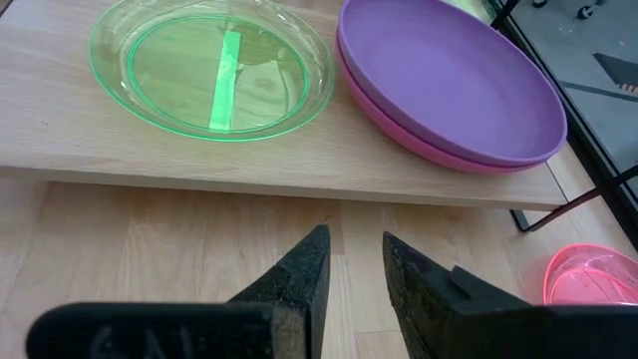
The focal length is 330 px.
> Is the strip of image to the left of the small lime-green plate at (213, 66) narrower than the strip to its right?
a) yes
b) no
a
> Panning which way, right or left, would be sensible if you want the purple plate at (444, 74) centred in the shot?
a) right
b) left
a
